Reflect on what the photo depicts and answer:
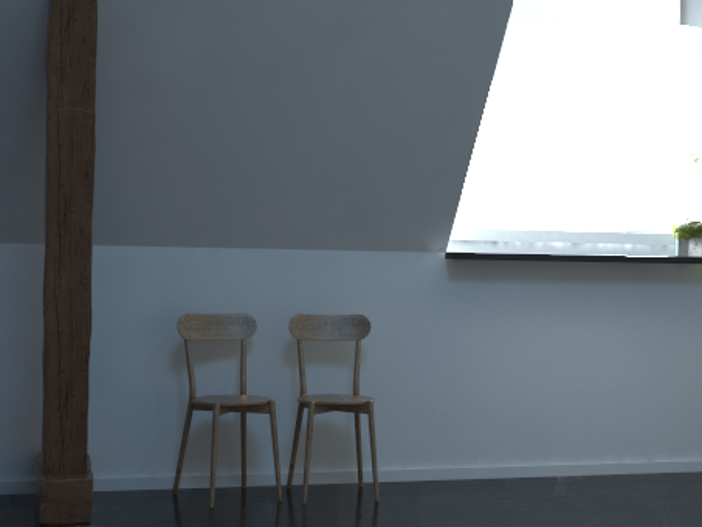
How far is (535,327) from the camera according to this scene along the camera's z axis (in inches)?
228

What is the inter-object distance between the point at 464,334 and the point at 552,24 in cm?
1724

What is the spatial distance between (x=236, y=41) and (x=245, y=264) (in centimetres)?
101

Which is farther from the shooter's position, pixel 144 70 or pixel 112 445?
pixel 112 445

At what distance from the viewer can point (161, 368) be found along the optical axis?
5.46 metres

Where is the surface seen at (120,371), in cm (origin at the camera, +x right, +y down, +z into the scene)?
(-89, 42, 542)

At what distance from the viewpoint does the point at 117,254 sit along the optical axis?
5.41 m

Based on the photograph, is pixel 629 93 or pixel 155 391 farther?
pixel 629 93

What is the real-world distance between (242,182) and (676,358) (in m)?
2.09

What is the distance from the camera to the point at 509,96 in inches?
874

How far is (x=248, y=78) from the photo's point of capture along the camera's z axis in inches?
196

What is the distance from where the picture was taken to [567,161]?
72.9ft

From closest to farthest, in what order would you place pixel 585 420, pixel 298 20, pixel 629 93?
pixel 298 20
pixel 585 420
pixel 629 93

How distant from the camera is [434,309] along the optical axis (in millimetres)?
5701

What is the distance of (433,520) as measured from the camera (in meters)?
4.86

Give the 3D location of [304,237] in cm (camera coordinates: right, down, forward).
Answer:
(-18, -10, 554)

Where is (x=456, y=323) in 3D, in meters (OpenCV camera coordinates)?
(0.44, 0.25, 5.72)

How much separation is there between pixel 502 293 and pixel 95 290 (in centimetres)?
166

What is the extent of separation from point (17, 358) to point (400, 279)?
5.02 ft

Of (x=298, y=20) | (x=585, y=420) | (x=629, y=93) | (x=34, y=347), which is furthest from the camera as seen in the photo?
(x=629, y=93)

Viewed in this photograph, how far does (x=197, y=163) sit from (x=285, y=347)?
33.7 inches

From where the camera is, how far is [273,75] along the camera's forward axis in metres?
4.99

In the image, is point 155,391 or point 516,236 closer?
point 155,391
